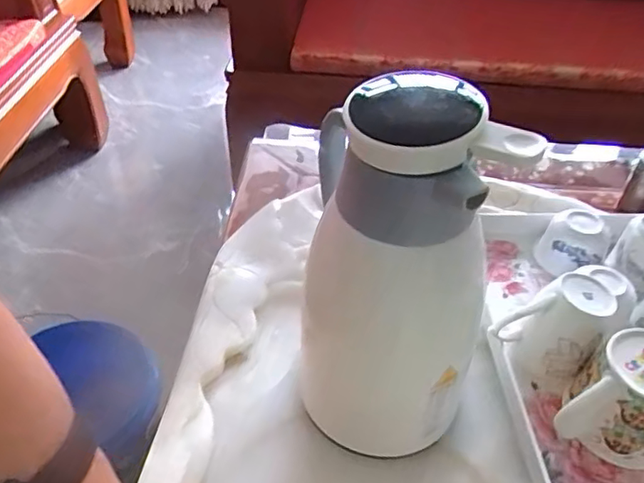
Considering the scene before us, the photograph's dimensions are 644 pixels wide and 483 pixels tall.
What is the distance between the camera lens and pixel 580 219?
0.610 meters

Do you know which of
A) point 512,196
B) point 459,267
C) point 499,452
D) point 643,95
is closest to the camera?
point 459,267

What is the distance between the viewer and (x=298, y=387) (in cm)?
50.4

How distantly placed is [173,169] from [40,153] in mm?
527

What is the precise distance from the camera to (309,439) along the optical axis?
1.571ft

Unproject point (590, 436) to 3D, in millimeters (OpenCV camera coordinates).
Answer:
(217, 157, 457)

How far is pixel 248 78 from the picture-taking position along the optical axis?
144.0 centimetres

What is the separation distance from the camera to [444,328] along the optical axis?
0.456m

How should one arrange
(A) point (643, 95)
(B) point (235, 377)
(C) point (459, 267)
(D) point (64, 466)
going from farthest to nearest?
(A) point (643, 95), (B) point (235, 377), (C) point (459, 267), (D) point (64, 466)

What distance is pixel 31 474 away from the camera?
0.260 m

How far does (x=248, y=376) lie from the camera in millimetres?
523

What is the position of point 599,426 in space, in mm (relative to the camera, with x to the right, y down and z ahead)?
(218, 145, 445)

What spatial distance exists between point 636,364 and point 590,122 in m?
1.150

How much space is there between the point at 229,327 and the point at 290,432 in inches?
4.78

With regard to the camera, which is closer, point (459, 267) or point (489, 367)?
point (459, 267)

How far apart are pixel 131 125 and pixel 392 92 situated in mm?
1781

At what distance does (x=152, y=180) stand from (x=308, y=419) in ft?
4.525

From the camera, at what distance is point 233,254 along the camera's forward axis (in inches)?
24.94

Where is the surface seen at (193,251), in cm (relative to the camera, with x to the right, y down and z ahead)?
(-33.9, 2.7, 149.2)

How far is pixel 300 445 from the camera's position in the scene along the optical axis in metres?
0.476

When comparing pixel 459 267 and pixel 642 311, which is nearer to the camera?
pixel 459 267

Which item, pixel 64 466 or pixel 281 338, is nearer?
pixel 64 466

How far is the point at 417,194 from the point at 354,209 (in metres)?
0.053
